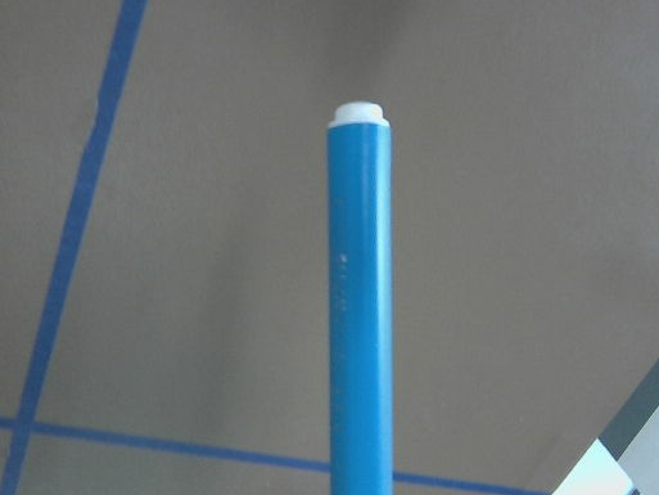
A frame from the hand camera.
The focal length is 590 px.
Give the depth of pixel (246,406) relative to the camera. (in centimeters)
Around 39.0 centimeters
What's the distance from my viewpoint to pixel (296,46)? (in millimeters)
Around 284 millimeters
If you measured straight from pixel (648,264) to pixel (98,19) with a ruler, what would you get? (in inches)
Around 14.2 inches
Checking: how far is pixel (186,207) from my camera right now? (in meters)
Around 0.314 meters
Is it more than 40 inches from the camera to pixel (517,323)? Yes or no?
No
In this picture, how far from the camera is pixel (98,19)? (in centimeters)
Around 26.1 centimeters
